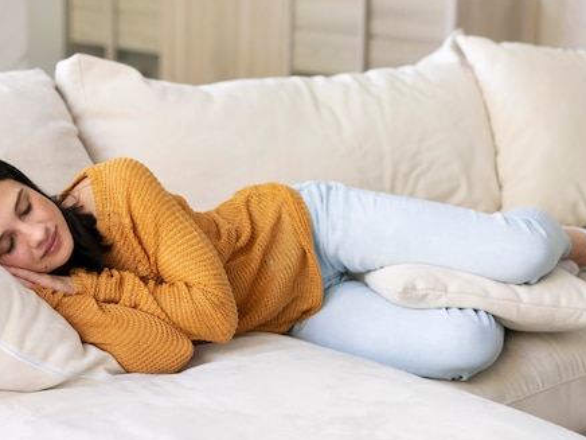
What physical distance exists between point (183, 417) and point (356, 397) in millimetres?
250

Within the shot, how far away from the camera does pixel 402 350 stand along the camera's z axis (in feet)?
5.87

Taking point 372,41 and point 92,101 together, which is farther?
point 372,41

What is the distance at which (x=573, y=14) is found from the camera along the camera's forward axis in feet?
13.7

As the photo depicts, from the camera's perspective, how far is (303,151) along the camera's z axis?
2310 mm

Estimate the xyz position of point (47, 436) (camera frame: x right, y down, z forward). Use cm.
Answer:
(-29, 26, 127)

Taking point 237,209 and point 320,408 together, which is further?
point 237,209

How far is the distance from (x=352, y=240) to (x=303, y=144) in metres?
0.43

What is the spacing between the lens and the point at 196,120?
2215 mm

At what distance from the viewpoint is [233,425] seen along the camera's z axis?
134cm

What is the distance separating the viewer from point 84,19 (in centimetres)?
538

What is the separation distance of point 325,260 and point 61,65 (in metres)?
0.70

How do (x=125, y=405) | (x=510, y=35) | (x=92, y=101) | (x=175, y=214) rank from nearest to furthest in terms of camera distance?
(x=125, y=405) < (x=175, y=214) < (x=92, y=101) < (x=510, y=35)

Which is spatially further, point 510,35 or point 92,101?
point 510,35

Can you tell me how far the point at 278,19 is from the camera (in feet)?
15.2

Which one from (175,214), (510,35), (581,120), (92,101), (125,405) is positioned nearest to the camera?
(125,405)

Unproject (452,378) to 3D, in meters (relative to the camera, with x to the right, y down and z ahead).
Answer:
(0.26, 0.26, 1.80)

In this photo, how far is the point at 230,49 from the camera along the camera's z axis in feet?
16.1

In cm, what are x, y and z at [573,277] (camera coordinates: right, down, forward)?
(50, 10, 196)

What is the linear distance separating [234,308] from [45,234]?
0.31 m

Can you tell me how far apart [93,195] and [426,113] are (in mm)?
1056

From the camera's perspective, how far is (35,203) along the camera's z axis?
5.29 ft

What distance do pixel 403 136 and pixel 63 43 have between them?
3.36m
